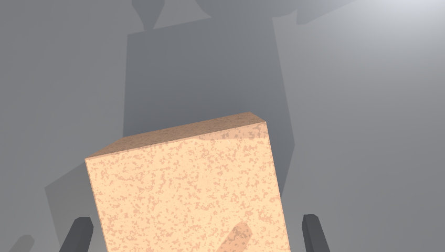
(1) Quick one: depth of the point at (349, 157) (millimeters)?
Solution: 230 millimeters
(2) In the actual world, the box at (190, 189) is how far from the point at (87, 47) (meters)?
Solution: 0.118 meters
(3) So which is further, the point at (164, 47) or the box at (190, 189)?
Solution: The point at (164, 47)
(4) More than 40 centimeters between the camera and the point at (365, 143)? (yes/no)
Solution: No
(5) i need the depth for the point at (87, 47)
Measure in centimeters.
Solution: 21.8 centimeters
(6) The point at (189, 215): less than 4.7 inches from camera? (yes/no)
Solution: No
